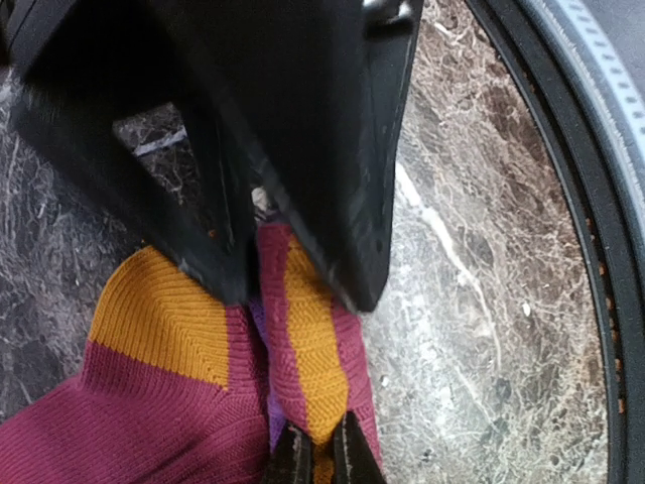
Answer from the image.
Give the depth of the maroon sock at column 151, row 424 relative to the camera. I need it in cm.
About 10 centimeters.
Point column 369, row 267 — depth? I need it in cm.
Point column 369, row 267 sits about 7 centimeters away.
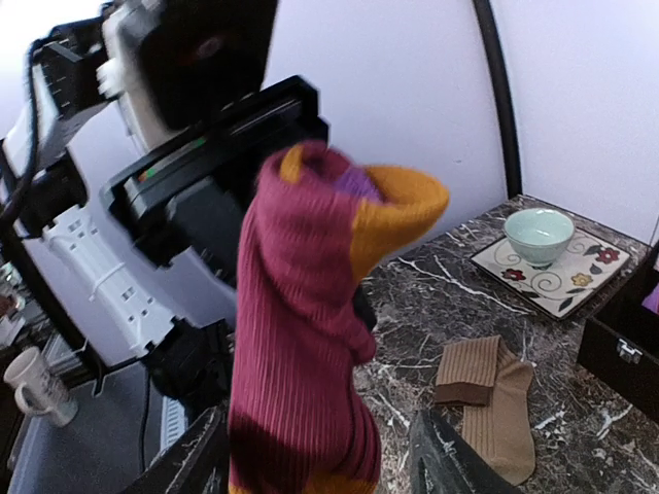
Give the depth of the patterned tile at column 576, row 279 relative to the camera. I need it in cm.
About 43 centimeters.
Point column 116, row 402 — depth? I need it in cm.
Point column 116, row 402 sits about 52 centimeters away.
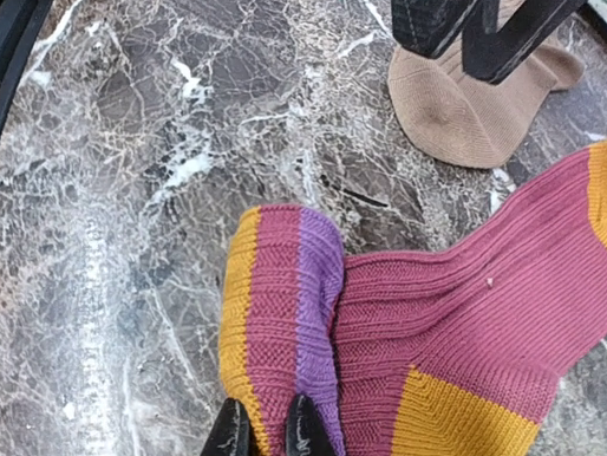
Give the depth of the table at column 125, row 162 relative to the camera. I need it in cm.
About 14 centimeters.
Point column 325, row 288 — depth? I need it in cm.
Point column 325, row 288 sits about 10 centimeters away.
